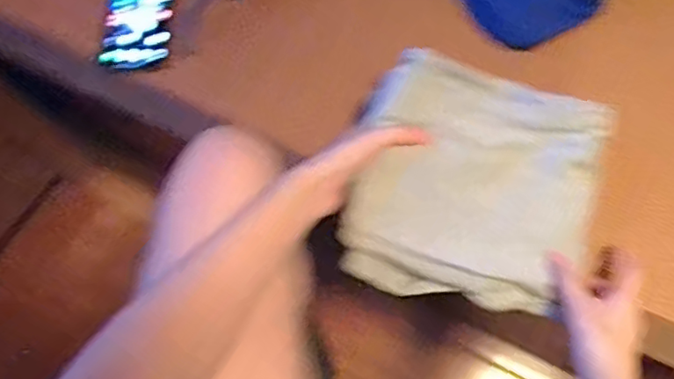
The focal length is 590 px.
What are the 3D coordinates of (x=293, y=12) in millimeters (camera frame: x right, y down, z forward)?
(-51, -213, 701)

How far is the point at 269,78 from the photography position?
0.72 m

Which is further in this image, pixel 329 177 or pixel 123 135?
pixel 123 135

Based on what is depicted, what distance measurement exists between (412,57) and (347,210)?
0.544 feet

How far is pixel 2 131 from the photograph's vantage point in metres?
0.92

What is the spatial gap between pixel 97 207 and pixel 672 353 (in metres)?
1.02

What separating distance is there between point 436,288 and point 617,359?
0.568ft

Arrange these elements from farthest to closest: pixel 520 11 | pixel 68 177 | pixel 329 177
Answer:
pixel 68 177 → pixel 520 11 → pixel 329 177

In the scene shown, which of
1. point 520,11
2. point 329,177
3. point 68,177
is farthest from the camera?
point 68,177

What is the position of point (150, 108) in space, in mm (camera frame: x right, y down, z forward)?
(-330, -149, 1099)

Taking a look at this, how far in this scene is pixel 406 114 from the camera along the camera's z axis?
54.1cm

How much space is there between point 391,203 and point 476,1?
0.30m

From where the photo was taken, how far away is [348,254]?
0.55m

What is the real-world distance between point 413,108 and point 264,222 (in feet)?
0.57

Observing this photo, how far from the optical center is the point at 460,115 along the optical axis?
0.55 metres

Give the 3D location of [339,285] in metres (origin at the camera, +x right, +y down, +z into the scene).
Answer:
(0.009, 0.146, 0.930)

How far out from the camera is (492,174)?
542mm

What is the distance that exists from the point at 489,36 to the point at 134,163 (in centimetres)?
73.0

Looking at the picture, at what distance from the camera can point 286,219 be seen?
500mm

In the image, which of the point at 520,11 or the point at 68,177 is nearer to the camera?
the point at 520,11

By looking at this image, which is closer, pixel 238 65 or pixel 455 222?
pixel 455 222

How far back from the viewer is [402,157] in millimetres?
533

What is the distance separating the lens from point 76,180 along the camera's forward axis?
109.2cm
